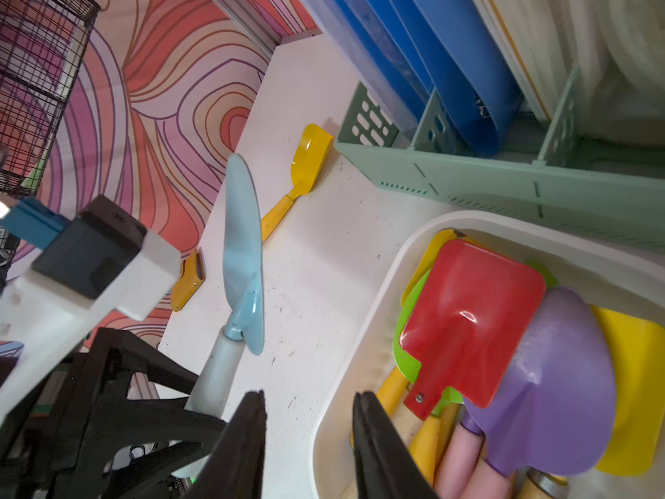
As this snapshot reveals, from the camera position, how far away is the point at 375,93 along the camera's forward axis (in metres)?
0.23

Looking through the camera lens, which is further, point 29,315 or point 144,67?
point 144,67

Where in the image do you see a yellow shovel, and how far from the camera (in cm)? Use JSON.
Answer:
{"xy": [309, 160], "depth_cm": 39.5}

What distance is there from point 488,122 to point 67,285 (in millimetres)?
300

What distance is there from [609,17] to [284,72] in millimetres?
501

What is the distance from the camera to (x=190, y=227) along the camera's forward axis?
0.62 meters

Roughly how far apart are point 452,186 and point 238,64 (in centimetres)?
56.4

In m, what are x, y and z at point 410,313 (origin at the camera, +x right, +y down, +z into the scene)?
(0.061, 0.048, 0.228)

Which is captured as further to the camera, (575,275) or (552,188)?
(575,275)

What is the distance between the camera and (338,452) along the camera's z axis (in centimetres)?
24.9

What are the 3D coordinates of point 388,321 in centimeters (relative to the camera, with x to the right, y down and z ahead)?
(4.7, 5.7, 24.4)

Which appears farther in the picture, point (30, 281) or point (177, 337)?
point (177, 337)

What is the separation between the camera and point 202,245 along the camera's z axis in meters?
0.57

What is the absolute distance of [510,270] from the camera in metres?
0.19

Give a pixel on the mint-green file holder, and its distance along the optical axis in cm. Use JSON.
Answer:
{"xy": [491, 190], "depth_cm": 21.5}

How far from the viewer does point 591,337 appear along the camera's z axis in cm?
16.2

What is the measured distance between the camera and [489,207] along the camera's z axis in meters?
0.25

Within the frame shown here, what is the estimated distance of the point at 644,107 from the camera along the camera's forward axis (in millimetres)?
190

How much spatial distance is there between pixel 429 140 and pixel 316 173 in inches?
7.09
